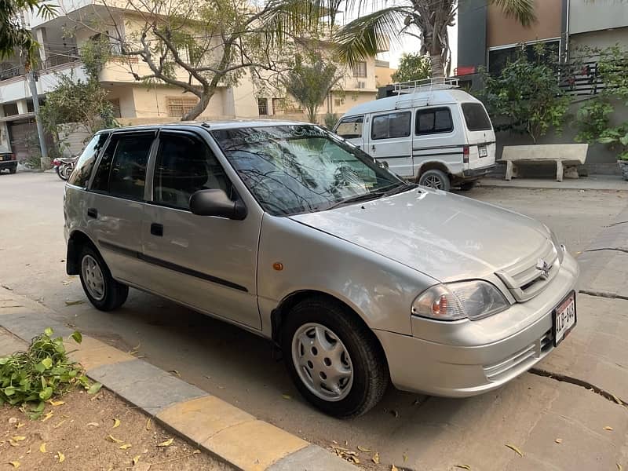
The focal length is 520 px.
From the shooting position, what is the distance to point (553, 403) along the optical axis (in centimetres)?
308

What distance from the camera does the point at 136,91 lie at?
1051 inches

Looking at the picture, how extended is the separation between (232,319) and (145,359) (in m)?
1.01

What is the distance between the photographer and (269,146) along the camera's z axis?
12.4 ft

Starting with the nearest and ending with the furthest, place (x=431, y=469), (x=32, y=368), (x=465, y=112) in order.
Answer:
1. (x=431, y=469)
2. (x=32, y=368)
3. (x=465, y=112)

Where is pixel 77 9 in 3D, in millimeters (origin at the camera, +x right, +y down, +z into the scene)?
(-9890, -9463, 21766)

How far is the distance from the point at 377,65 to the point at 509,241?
4530cm

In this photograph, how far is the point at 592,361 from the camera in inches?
139

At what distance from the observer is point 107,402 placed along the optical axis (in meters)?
3.02

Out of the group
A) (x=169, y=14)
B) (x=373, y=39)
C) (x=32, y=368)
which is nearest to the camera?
(x=32, y=368)

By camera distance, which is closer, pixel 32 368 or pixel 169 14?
pixel 32 368

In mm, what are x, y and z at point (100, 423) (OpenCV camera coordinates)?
(-1153, 1017, 2818)

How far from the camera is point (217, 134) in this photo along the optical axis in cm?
372

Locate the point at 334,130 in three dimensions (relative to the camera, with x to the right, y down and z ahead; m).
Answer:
(0.46, -2.33, 11.58)

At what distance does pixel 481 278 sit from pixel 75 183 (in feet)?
13.5

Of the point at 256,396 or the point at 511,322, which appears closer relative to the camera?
the point at 511,322

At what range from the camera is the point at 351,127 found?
460 inches

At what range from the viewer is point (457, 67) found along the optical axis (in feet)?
49.1

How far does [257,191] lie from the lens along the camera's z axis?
11.0 ft

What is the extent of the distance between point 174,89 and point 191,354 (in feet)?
85.0

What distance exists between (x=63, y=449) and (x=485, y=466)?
2.11 m

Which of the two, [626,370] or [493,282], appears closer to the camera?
[493,282]

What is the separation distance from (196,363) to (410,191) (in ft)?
6.78
